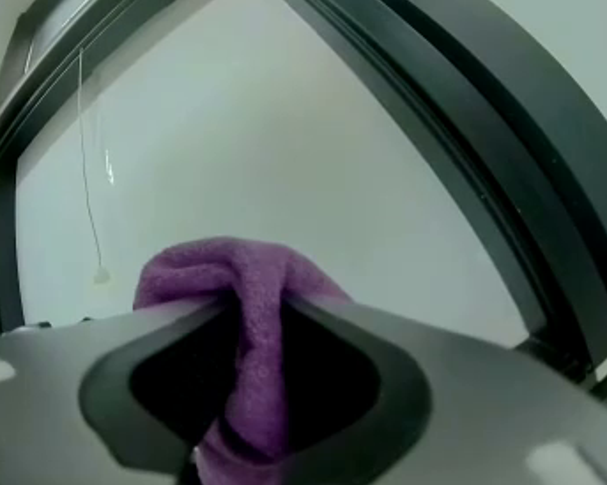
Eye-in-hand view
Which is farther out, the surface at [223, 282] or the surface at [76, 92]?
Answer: The surface at [76, 92]
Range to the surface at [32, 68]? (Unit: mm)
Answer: 319mm
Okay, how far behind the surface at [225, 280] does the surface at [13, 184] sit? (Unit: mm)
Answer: 337mm
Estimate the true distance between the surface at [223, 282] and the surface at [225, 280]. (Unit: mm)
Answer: 1mm
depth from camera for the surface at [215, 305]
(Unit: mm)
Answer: 99mm
